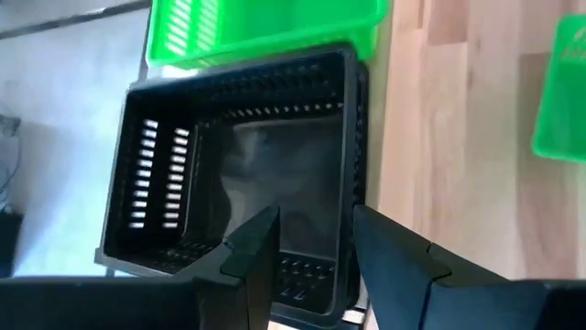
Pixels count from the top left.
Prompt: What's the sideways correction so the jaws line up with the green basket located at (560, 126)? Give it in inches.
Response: right: 9.1

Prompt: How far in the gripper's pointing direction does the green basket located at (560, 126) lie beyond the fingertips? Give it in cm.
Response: 16.9

